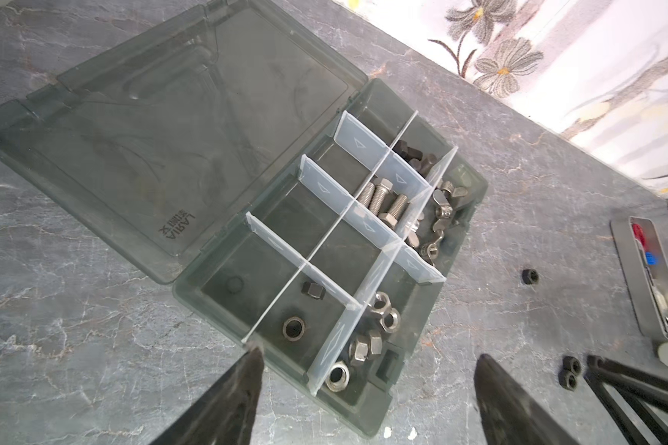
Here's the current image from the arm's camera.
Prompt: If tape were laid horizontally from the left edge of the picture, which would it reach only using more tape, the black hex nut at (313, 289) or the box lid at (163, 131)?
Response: the black hex nut

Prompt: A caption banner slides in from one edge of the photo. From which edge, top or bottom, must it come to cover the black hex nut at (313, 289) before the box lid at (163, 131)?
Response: bottom

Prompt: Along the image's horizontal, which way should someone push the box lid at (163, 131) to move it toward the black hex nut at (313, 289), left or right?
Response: right

